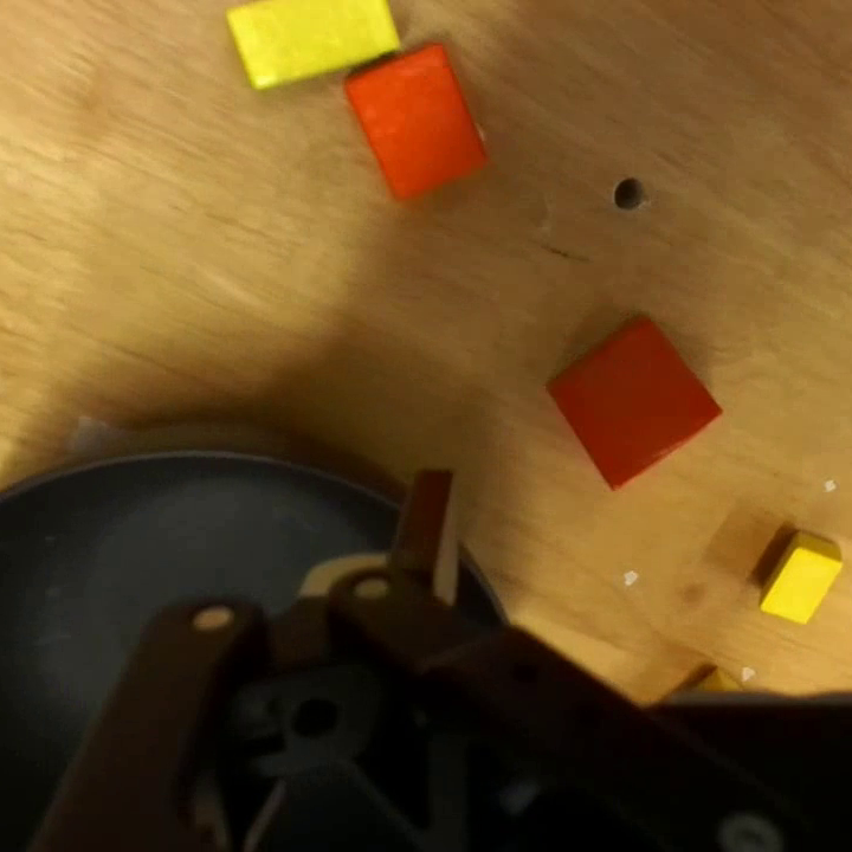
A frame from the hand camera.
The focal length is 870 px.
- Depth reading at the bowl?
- 11 inches
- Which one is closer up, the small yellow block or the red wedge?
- the red wedge
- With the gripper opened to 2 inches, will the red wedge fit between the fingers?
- yes
